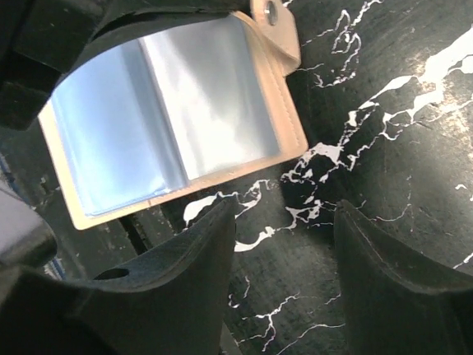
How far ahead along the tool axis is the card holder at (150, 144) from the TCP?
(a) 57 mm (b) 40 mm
(a)
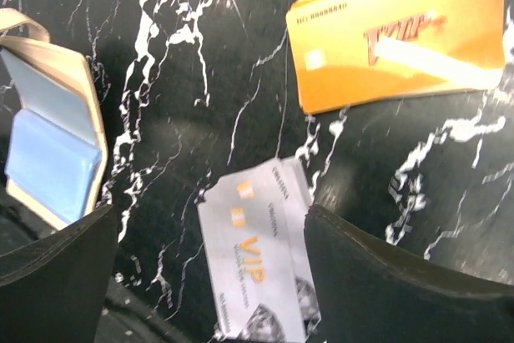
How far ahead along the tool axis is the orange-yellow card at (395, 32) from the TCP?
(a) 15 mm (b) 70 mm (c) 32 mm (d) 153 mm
(b)
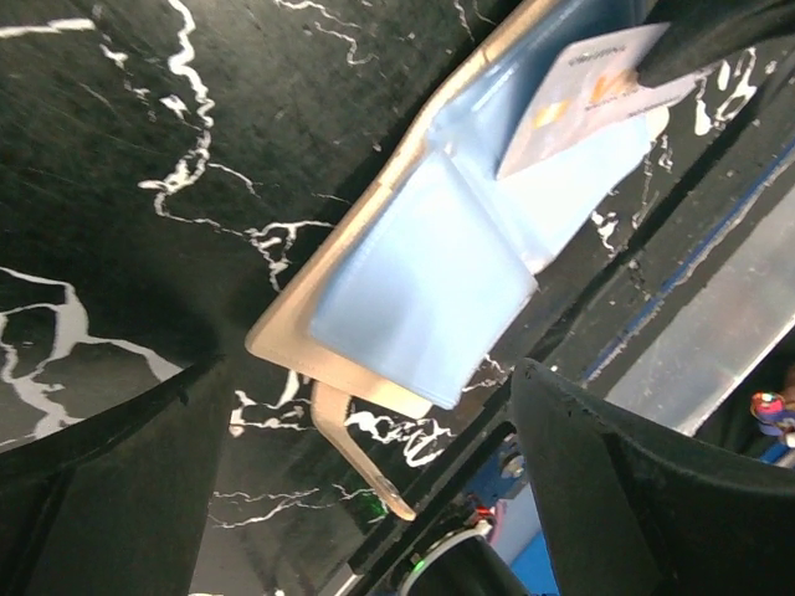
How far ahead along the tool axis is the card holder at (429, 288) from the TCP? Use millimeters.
30 mm.
